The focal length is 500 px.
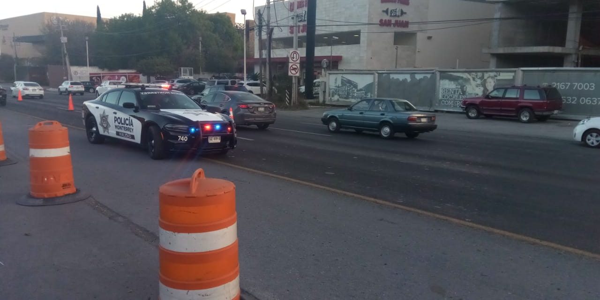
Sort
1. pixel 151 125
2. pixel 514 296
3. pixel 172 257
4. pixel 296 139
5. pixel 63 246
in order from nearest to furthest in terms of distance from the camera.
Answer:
pixel 172 257 < pixel 514 296 < pixel 63 246 < pixel 151 125 < pixel 296 139

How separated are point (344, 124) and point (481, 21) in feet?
145

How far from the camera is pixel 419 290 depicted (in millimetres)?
4504

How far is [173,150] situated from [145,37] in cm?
6939

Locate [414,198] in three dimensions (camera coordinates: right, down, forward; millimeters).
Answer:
(1834, 769, 8062)

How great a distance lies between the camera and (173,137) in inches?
424

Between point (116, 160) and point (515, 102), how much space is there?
751 inches

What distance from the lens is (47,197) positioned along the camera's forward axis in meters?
7.36

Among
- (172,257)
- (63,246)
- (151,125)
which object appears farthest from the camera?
(151,125)

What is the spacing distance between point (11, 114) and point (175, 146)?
16672 millimetres

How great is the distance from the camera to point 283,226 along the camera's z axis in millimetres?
6359

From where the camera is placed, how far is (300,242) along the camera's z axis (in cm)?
575

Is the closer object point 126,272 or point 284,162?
point 126,272

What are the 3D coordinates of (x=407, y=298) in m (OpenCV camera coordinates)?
(0.92, 1.28, 4.34)

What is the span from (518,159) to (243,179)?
7.36 metres

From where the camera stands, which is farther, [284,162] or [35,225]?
[284,162]

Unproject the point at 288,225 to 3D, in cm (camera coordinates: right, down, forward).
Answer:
(-15, 96, 640)

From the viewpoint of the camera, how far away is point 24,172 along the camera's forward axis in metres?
9.54

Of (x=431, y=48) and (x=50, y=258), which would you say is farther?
(x=431, y=48)

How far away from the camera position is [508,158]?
12.8m

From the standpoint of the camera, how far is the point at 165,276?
3582mm

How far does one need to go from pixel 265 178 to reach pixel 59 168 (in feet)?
11.5

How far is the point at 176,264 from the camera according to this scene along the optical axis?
3.52 metres
